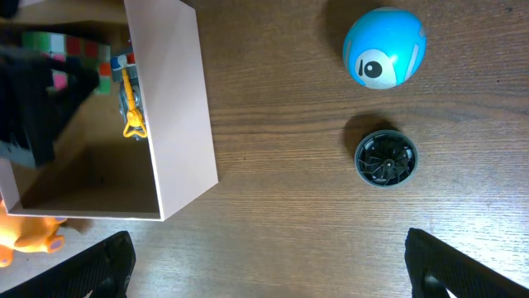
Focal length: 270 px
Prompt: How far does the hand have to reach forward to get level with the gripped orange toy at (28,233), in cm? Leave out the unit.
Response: 19.0

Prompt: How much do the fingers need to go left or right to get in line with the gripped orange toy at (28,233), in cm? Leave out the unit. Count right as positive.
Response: -30.0

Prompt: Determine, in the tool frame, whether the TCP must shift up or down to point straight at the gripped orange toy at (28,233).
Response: down

